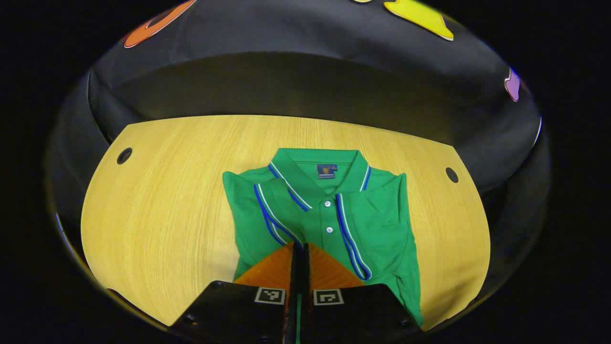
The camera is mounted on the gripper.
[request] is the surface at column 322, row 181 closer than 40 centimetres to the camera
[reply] yes
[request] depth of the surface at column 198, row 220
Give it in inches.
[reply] ~7.3 inches
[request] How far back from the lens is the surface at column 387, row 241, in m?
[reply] ~0.191 metres
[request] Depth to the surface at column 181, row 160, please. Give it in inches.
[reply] ~9.4 inches
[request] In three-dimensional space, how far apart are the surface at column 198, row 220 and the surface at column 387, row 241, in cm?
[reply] ~29.6 centimetres
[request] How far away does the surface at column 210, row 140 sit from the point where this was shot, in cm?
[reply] ~27.1 centimetres
